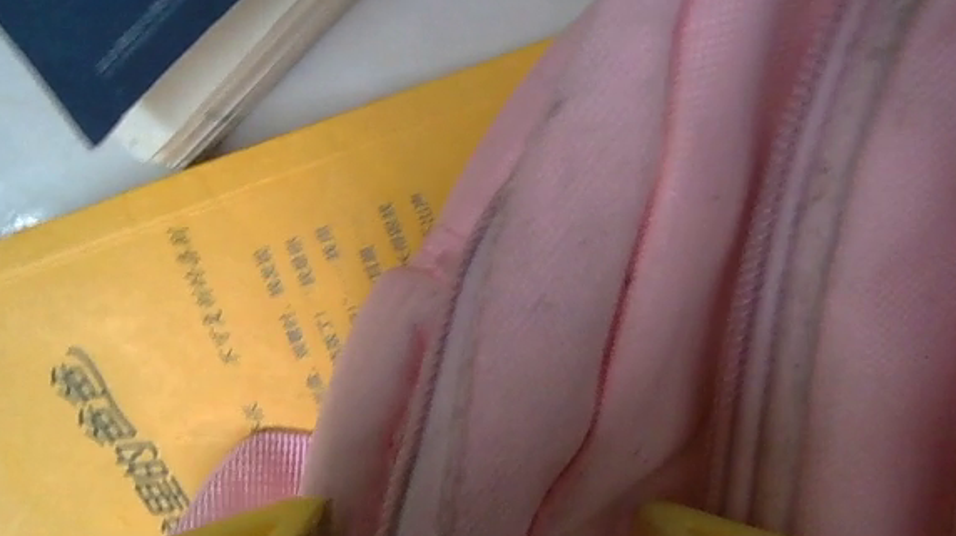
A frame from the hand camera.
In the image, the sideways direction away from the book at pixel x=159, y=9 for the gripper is right.
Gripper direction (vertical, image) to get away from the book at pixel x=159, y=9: down.
